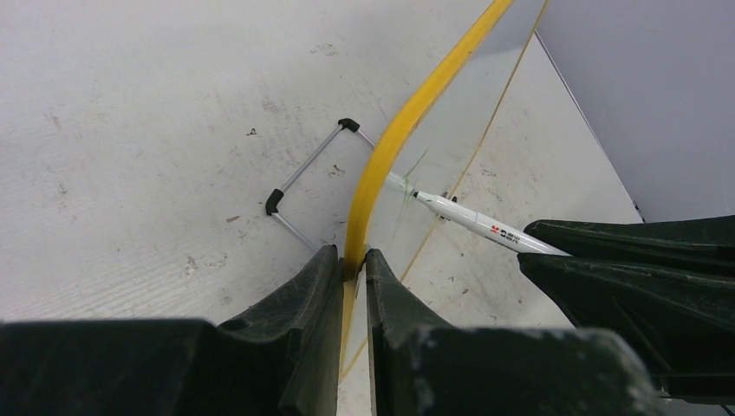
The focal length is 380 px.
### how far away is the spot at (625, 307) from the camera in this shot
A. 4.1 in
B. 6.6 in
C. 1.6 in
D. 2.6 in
B. 6.6 in

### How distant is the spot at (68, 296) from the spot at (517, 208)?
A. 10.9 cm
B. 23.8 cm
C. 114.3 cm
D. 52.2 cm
D. 52.2 cm

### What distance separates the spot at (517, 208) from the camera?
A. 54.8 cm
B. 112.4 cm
A. 54.8 cm

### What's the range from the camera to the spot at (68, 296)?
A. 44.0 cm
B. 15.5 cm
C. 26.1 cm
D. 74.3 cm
C. 26.1 cm

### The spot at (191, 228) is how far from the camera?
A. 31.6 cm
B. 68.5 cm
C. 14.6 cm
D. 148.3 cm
A. 31.6 cm

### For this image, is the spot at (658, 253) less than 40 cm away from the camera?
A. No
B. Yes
B. Yes

